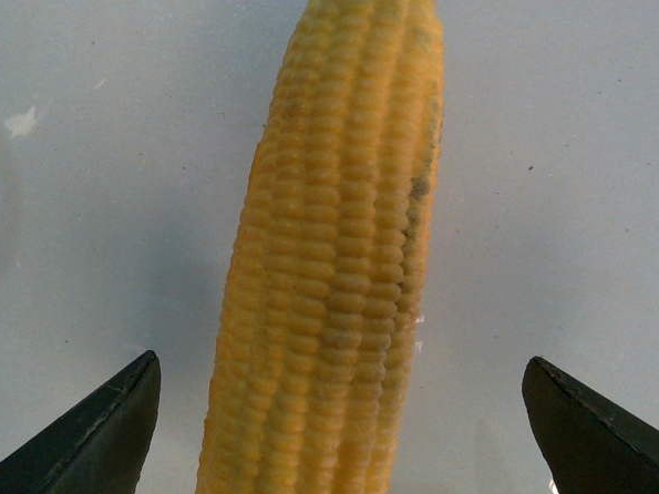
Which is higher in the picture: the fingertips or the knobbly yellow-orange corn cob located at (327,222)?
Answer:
the knobbly yellow-orange corn cob located at (327,222)
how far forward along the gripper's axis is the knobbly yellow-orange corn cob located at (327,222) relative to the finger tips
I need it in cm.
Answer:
0.7 cm
